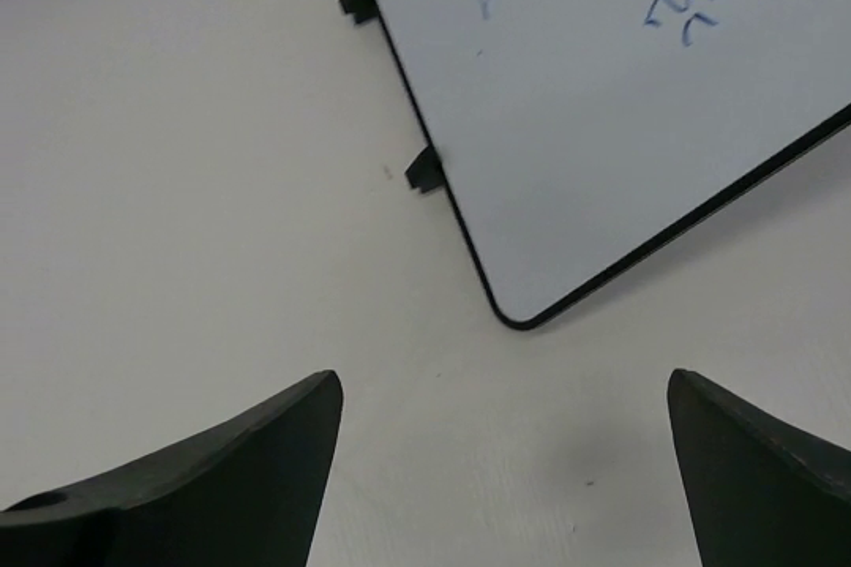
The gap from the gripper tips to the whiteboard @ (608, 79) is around 19.6 cm.
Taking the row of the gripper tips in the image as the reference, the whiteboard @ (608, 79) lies above it.
